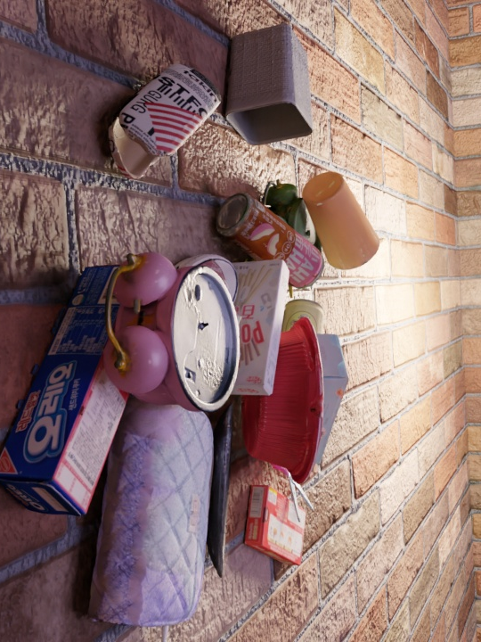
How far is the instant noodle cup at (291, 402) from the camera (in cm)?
94.4
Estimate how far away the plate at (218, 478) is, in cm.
85.6
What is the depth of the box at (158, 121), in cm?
78.3
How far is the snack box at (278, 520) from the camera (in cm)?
106.0
